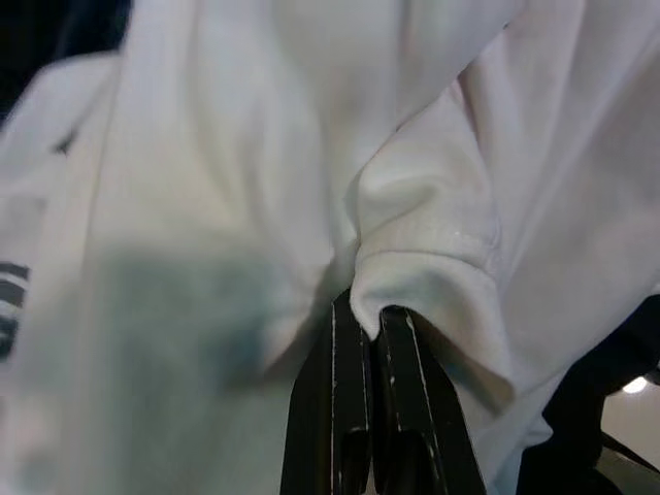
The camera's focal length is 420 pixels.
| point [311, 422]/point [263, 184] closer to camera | point [311, 422] |
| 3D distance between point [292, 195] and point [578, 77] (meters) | 0.079 |
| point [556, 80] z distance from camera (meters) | 0.107 |
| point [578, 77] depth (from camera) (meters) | 0.107 |
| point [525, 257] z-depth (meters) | 0.110 |
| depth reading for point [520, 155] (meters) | 0.106 |
